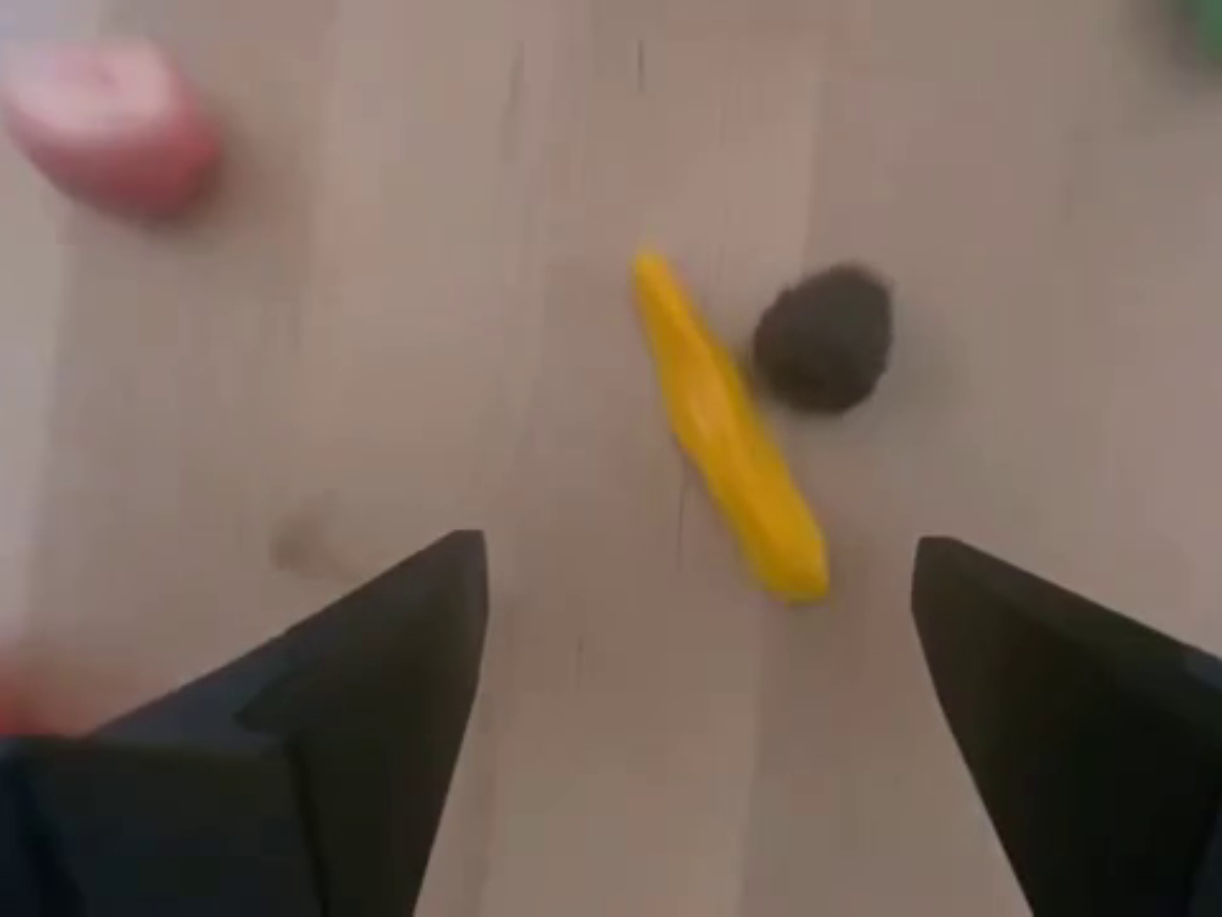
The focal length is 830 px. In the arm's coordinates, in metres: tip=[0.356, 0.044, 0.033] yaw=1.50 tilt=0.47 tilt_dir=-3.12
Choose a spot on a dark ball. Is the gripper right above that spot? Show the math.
Dark ball: pixel (821, 342)
Spot straight below the gripper: (691, 579)
Error right in the picture ~ 0.020 m
Error up in the picture ~ 0.040 m
Picture right, in the arm's axes = (cos(yaw), sin(yaw)) = (cos(1.50), sin(1.50)) = (0.071, 0.997)
Picture up, in the arm's axes = (-sin(yaw), cos(yaw)) = (-0.997, 0.071)
Move = error right * picture right + error up * picture up = 0.020 * (0.071, 0.997) + 0.040 * (-0.997, 0.071) = (-0.038, 0.023) m
Goal = tip + move = (0.356, 0.044) + (-0.038, 0.023) = (0.318, 0.067) m
Length of the move = sqrt((-0.038)**2 + 0.023**2) = 0.044 m
Lined up (within 0.02 m)? 0.044 >= 0.02, so no
